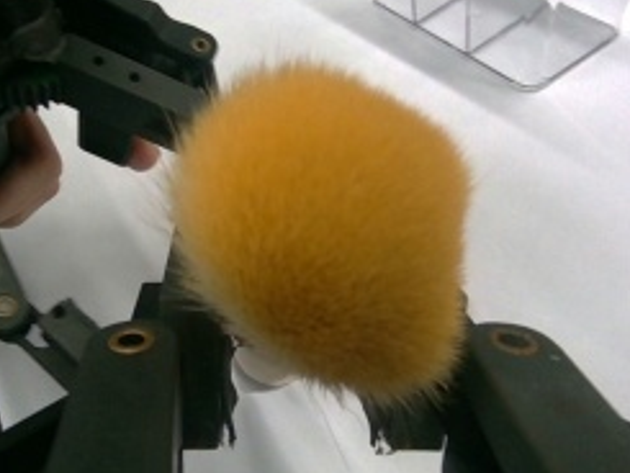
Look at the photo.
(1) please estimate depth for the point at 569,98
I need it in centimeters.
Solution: Looks like 28.2 centimeters.
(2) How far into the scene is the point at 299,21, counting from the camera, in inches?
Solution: 14.2 inches or so.
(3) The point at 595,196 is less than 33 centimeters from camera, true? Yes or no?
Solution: yes
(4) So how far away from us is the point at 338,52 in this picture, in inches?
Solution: About 13.2 inches from the camera.
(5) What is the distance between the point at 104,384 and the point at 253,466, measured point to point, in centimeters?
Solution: 16.7 centimeters or so.
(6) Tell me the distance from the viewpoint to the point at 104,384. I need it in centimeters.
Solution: I'd estimate 6.1 centimeters.
